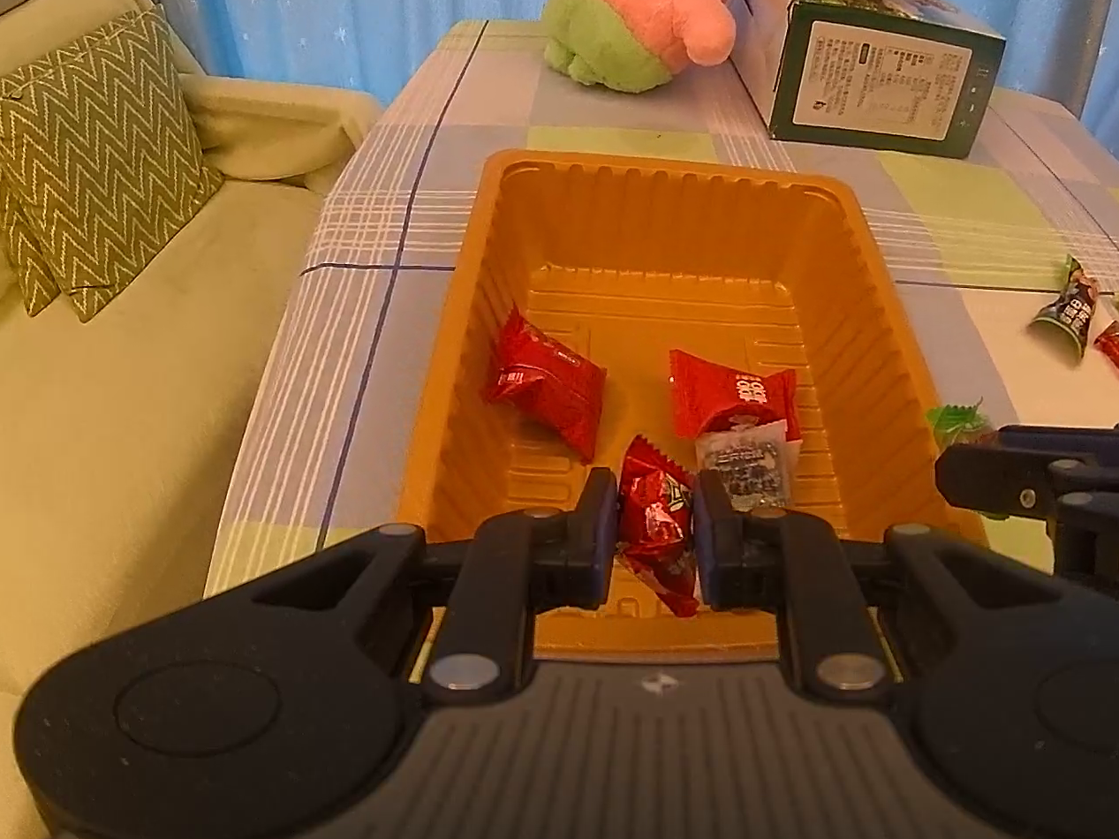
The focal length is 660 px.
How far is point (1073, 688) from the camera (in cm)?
5.0
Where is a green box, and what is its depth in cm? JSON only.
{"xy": [894, 69], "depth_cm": 50.0}
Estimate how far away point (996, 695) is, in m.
0.05
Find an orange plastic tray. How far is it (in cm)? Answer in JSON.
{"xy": [761, 272], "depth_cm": 40.4}
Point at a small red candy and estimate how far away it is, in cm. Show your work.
Location: (535, 372)
Edge pixels: (494, 349), (600, 416)
Apparent span = sqrt((600 - 494)^2 + (416 - 349)^2) = 125 px
Real span: about 5.7 cm
Depth = focal length * real span / apparent span = 660 * 5.7 / 125 = 30.1 cm
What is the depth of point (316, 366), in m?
0.32
